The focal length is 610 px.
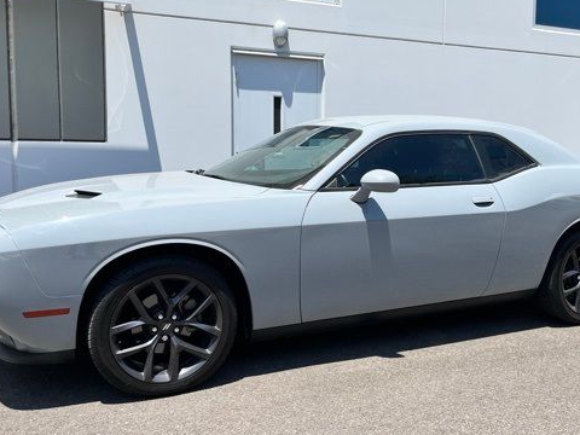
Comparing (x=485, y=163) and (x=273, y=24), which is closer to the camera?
(x=485, y=163)

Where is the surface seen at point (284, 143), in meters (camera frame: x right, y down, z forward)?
(-0.04, -0.54, 4.45)

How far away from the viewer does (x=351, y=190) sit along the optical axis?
3.76 m

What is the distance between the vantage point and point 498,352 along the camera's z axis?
4081 mm

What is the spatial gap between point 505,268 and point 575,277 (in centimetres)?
76

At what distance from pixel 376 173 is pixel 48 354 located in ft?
6.61

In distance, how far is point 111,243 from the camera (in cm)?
318

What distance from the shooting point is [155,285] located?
3313 mm

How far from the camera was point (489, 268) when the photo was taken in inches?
164

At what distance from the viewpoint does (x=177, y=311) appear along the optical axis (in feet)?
11.1

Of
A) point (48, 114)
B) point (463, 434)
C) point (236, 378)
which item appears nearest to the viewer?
point (463, 434)

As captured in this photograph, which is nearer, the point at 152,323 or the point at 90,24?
the point at 152,323

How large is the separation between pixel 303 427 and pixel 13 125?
15.7ft

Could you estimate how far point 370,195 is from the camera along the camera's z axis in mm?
3747

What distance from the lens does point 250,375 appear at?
3.72 metres

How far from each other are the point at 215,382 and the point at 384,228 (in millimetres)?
1358

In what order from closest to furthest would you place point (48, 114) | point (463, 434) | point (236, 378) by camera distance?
1. point (463, 434)
2. point (236, 378)
3. point (48, 114)

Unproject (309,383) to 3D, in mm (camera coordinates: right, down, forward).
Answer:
(118, 965, 3584)

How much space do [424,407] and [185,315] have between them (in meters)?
1.39

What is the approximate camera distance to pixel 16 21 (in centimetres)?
628

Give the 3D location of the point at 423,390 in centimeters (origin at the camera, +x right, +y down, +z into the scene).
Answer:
(76, 98, 347)

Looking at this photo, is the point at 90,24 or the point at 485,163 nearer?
the point at 485,163

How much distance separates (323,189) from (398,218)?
0.52m
